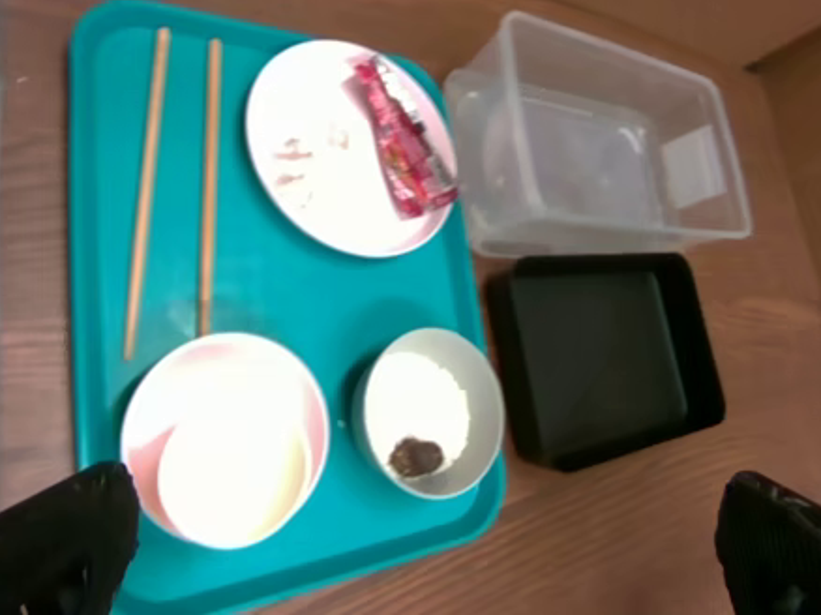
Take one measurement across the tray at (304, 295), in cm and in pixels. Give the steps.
Physical size ≈ 30.3 cm
Opposite edges: (74, 322), (468, 258)
Size in pixels = √((468 − 74)² + (322 − 258)²) = 399 px
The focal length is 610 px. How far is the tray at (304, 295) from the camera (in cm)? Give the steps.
Distance = focal length × physical size ÷ size in pixels = 610 × 30.3 ÷ 399 = 46.3 cm
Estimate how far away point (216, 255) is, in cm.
42.3
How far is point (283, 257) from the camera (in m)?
0.452
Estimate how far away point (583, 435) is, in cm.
57.1
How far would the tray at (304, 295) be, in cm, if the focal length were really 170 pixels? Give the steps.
Distance = focal length × physical size ÷ size in pixels = 170 × 30.3 ÷ 399 = 12.9 cm
